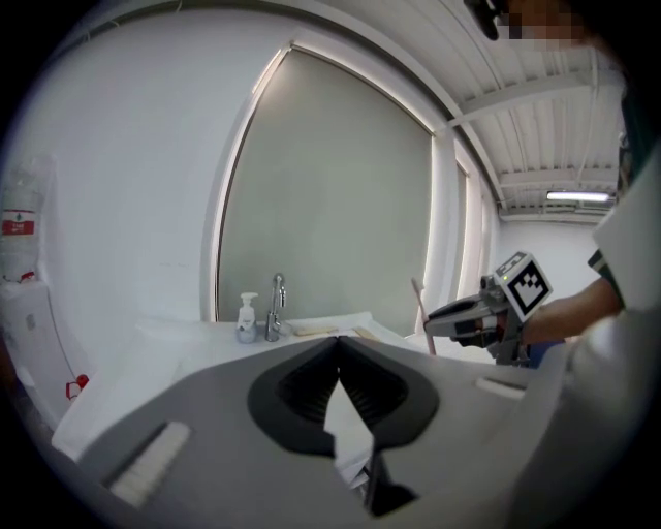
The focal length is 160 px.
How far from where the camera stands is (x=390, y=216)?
100.7 cm

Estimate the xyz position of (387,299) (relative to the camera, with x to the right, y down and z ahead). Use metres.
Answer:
(0.400, 0.251, 1.083)

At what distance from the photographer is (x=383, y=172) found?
3.085ft

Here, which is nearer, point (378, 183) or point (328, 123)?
point (328, 123)

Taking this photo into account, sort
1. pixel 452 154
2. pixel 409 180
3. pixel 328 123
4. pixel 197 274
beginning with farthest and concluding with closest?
pixel 452 154 → pixel 409 180 → pixel 328 123 → pixel 197 274

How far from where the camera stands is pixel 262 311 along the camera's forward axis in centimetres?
68.0

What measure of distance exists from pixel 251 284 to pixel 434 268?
56.15 inches

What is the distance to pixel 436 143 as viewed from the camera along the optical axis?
3.935ft

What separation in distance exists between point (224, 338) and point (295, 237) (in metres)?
0.51

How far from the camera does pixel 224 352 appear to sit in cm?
39.5

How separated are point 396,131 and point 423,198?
1.998ft

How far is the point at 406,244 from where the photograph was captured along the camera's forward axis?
1119 mm

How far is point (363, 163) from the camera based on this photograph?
856mm

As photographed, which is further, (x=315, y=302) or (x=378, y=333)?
(x=315, y=302)

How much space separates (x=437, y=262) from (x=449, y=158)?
41.97 inches

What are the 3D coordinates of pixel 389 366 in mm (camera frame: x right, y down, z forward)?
(27, 49, 65)

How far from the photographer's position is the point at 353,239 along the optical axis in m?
0.88

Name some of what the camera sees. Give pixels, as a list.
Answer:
- toothbrush (422, 311)
